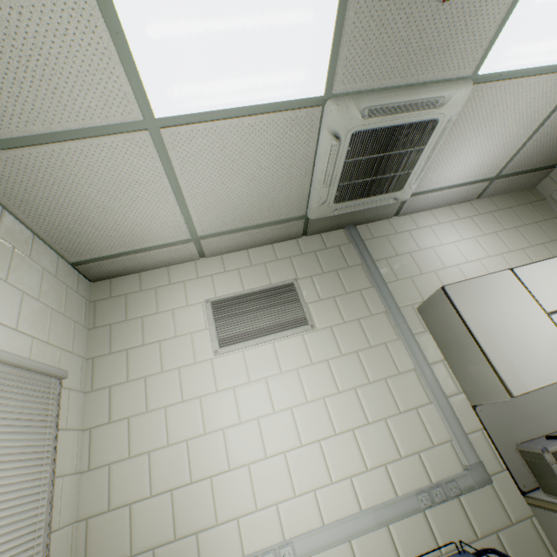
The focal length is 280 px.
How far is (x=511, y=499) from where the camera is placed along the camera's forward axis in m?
1.78

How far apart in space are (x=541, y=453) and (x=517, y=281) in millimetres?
1137

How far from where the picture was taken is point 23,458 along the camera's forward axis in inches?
53.9

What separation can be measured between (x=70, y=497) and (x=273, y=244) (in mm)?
2283

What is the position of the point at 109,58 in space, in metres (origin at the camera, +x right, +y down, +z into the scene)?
(-0.74, -0.96, 1.21)

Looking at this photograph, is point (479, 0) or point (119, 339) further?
point (119, 339)

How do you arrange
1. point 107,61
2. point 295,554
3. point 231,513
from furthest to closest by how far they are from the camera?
point 231,513 → point 295,554 → point 107,61

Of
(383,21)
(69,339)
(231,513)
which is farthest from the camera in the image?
(69,339)

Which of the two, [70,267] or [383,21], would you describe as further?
[70,267]

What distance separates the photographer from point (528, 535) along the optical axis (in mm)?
1695

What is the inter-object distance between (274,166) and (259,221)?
55 centimetres

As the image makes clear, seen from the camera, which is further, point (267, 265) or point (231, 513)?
point (267, 265)

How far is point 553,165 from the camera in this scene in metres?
2.95

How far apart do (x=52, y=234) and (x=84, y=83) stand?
1102 millimetres

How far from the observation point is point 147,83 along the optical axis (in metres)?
1.33

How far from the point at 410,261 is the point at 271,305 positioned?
4.61 feet

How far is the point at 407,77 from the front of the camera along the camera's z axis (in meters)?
1.66

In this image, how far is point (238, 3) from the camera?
1.18m

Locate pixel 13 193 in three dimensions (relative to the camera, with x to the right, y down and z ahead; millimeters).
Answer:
(-1522, -487, 1600)

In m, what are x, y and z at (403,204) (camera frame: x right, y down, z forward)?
(1.25, -0.74, 2.79)

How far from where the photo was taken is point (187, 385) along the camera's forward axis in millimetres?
2068

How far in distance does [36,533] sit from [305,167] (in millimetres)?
2541

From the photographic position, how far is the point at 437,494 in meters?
1.75
